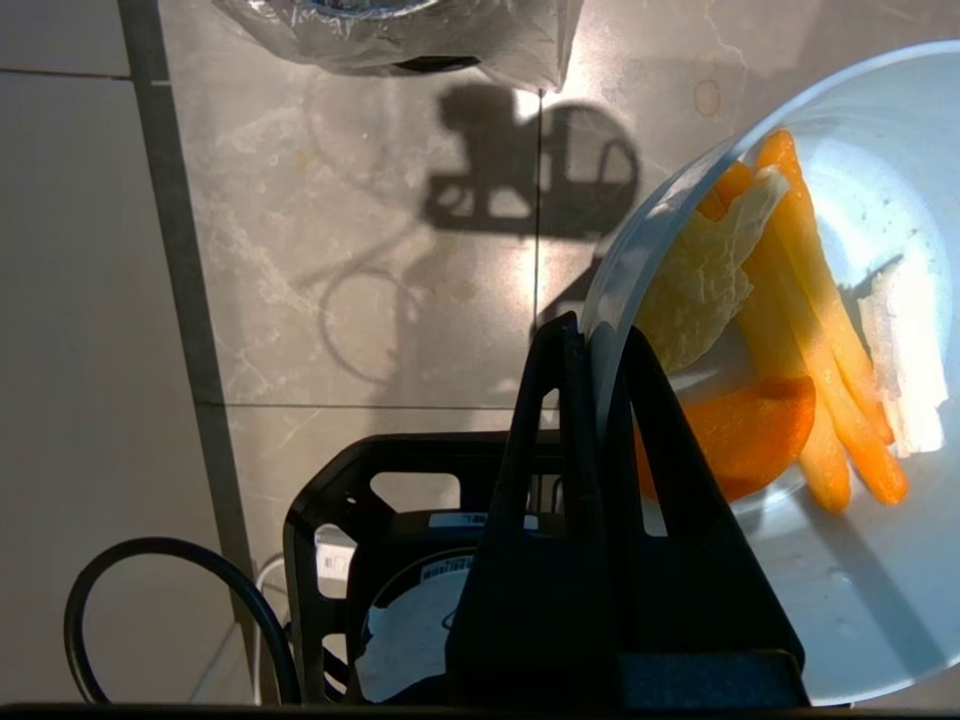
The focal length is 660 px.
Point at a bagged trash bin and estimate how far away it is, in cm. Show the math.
Location: (507, 36)
Opposite edges: (262, 45), (570, 45)
Apparent size = 570 - 262 = 308 px
Actual size: about 21.3 cm
Depth = focal length * actual size / apparent size = 660 * 21.3 / 308 = 45.6 cm
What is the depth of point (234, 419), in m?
0.785
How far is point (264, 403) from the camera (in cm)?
77.7
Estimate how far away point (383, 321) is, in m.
0.739
